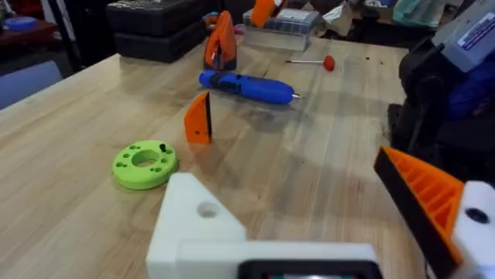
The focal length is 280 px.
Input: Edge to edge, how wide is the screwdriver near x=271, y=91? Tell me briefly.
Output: Around 4.1 centimetres, I'd say.
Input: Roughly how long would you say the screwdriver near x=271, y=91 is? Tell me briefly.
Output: Roughly 21.6 centimetres.
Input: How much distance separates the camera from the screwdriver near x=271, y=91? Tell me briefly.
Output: Maybe 54.3 centimetres.
